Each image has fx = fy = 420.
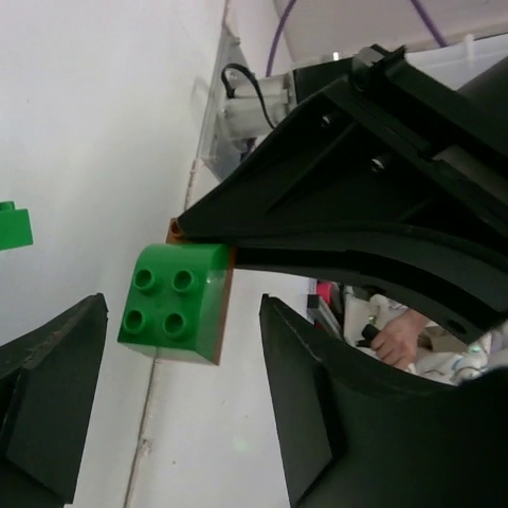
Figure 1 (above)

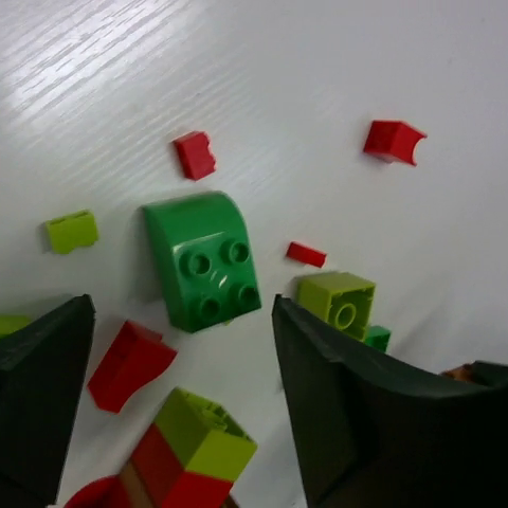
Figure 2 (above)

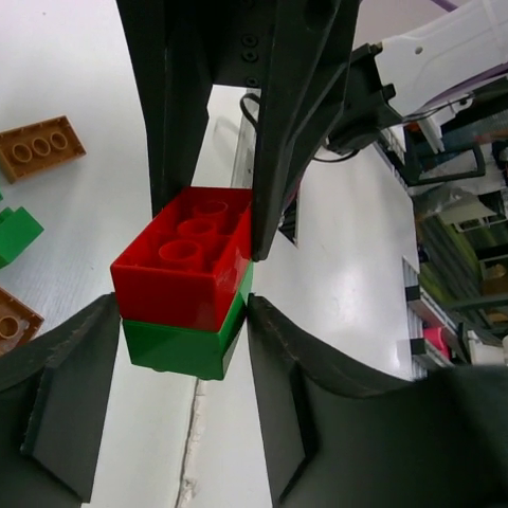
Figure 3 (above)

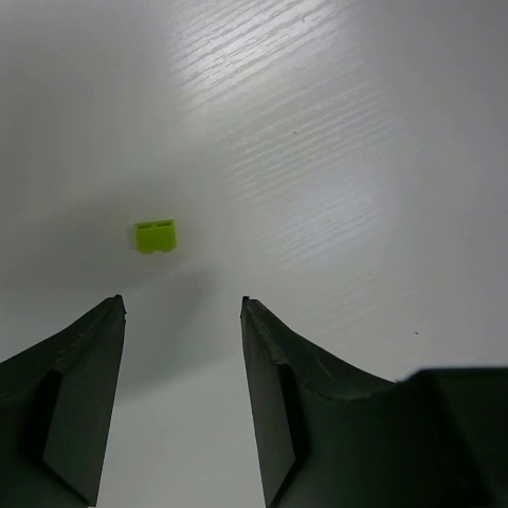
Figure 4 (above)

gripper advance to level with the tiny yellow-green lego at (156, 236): 1.2 in
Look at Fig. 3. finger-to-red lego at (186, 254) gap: 1.1 in
